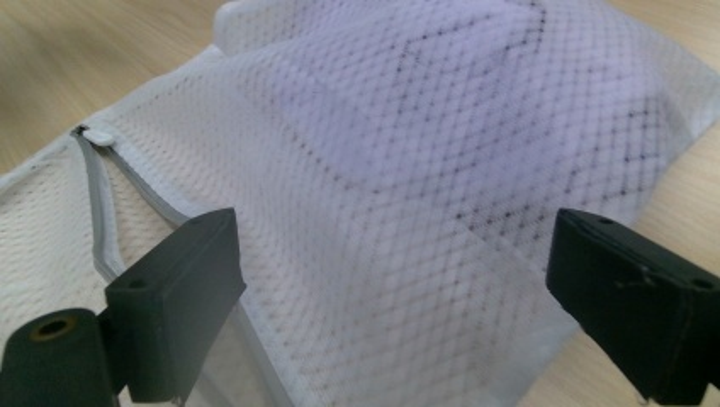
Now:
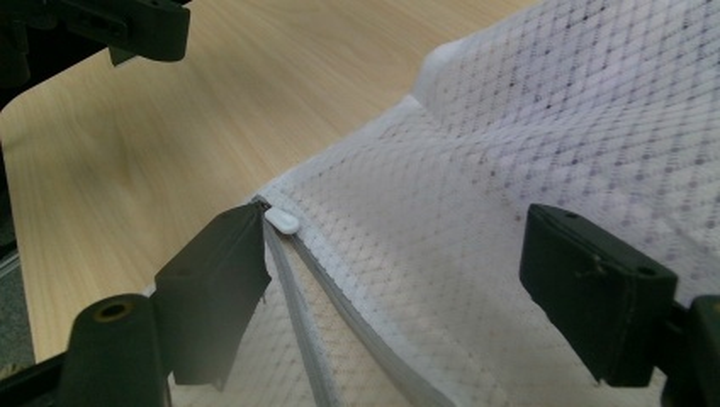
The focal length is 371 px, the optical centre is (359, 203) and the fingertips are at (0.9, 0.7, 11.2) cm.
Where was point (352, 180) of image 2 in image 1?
[164, 109]
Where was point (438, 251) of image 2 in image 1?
[226, 150]
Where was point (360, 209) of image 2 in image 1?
[170, 128]
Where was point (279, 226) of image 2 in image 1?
[93, 139]
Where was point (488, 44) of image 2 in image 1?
[264, 4]
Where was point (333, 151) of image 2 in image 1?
[149, 90]
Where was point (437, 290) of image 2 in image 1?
[222, 175]
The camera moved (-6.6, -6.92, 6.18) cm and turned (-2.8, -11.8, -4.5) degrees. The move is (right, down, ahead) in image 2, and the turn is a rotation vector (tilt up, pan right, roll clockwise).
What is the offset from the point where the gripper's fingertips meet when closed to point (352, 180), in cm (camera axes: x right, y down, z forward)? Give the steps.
Match in image 1: (164, 109)
Lens distortion: small
Corrected for the turn = (164, 109) rotated by (2.8, 11.8, 4.5) degrees = (259, 86)
Disparity in y = 86 - 180 = -94 px
Pixels from centre = 86 - 203 = -117 px
Depth = (focal length × move down - pixels from centre × move ahead) / disparity = (371 × (-6.92) - (-117) × 6.18) / (-94) = (-2567.32 - (-723.06)) / (-94) = -1844.26 / (-94) = 19.6 cm
Right of the camera = (x - centre x) × depth / focal length = (352 - 359) × 19.6 / 371 = -0.4 cm
Down from the camera = (y - centre y) × depth / focal length = (180 - 203) × 19.6 / 371 = -1.2 cm
Offset = (right, down, depth) - fingertips = (-0.4, -1.2, 19.6) - (0.9, 0.7, 11.2) = (-1.3, -1.9, 8.4) cm
Between the fingers? no
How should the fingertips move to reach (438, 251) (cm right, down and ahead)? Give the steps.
Match in image 1: (226, 150)
Lens distortion: small
Corrected for the turn = (226, 150) rotated by (2.8, 11.8, 4.5) degrees = (312, 127)
Disparity in x = 312 - 438 = -126 px
Pixels from centre = 312 - 359 = -47 px
Depth = (focal length × move right - pixels from centre × move ahead) / disparity = (371 × (-6.6) - (-47) × 6.18) / (-126) = (-2448.6 - (-290.46)) / (-126) = -2158.14 / (-126) = 17.1 cm
Right of the camera = (x - centre x) × depth / focal length = (438 - 359) × 17.1 / 371 = 3.6 cm
Down from the camera = (y - centre y) × depth / focal length = (251 - 203) × 17.1 / 371 = 2.2 cm
Offset = (right, down, depth) - fingertips = (3.6, 2.2, 17.1) - (0.9, 0.7, 11.2) = (2.7, 1.5, 5.9) cm
Between the fingers? no
